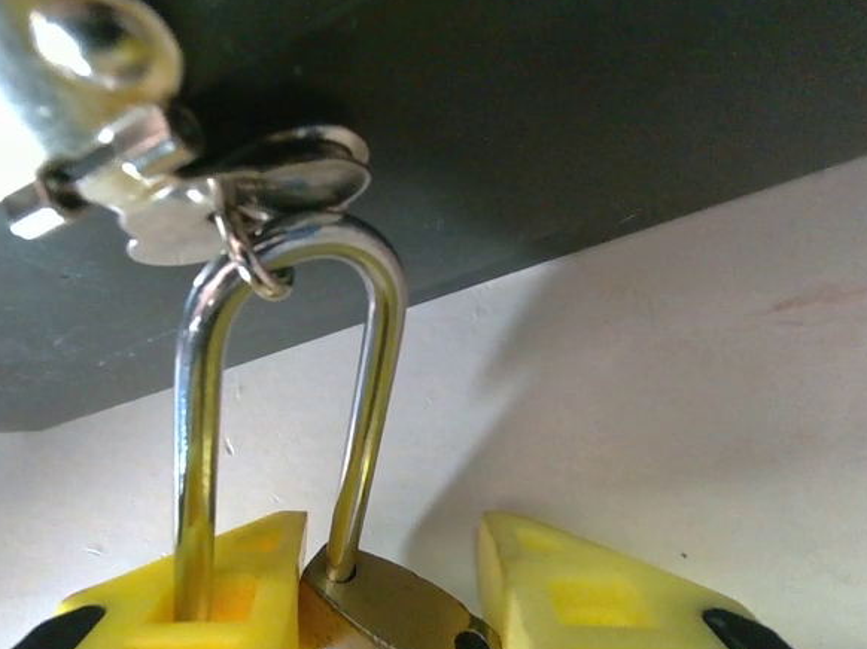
Input: In a camera coordinate system whose z axis points into the scene, would the brass padlock at 383,636 sit at a higher z than the metal hasp at 11,70?
Output: yes
Input: If the metal hasp at 11,70 gets picked up only if it is not closer to the camera than the brass padlock at 383,636, does the metal hasp at 11,70 get picked up?
Output: no
Input: From the camera's viewpoint, would 'go left of the metal hasp at 11,70' be a good hint for finding the brass padlock at 383,636?
Output: no
Input: If something were placed exactly halfway between the brass padlock at 383,636 and the metal hasp at 11,70, would it appear to the right of the brass padlock at 383,636?
Output: no
